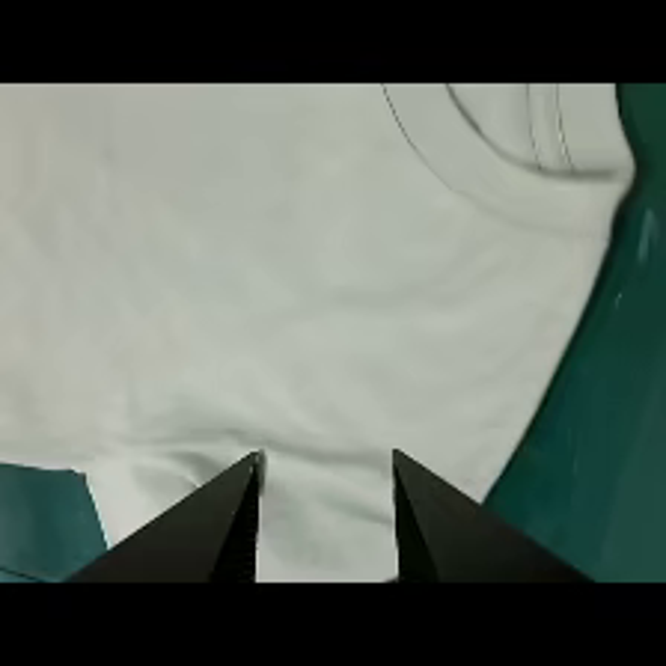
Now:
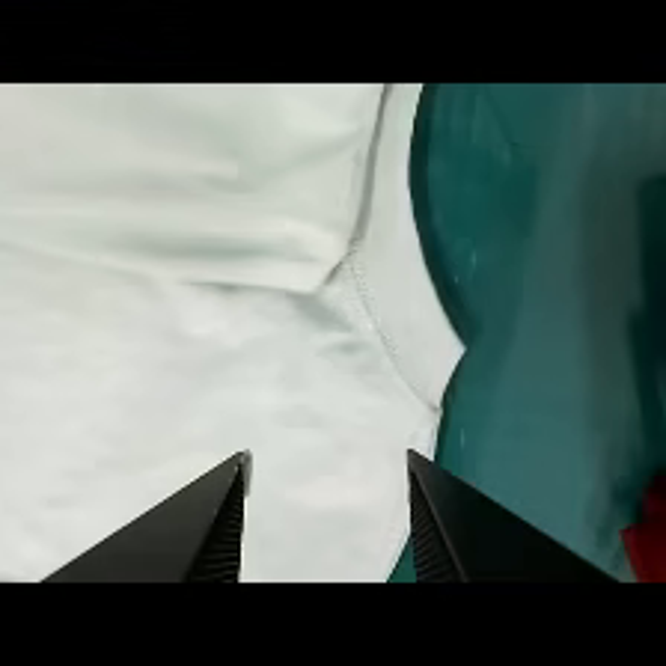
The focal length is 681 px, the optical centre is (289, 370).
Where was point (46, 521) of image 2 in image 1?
[148, 289]
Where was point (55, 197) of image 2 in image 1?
out of view
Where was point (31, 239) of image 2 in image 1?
out of view
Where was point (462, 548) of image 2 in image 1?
on the gripper
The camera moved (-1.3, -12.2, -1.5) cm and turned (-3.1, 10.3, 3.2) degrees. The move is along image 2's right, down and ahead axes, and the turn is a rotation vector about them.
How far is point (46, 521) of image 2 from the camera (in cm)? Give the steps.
Same point in image 1: (148, 289)
Lens distortion: small
Without the rotation = (148, 289) rotated by (3.1, -10.3, -3.2) degrees = (6, 258)
Shift in y = 258 - 521 = -263 px
Pixels from centre = 258 - 370 = -112 px
Depth = (focal length * move down - pixels from centre * move ahead) / shift = (681 * (-12.2) - (-112) * (-1.5)) / (-263) = (-8308.2 - 168) / (-263) = -8476.2 / (-263) = 32.2 cm
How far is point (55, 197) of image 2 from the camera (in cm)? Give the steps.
Same point in image 1: out of view, so can't triangulate
Estimated depth: about 25.0 cm
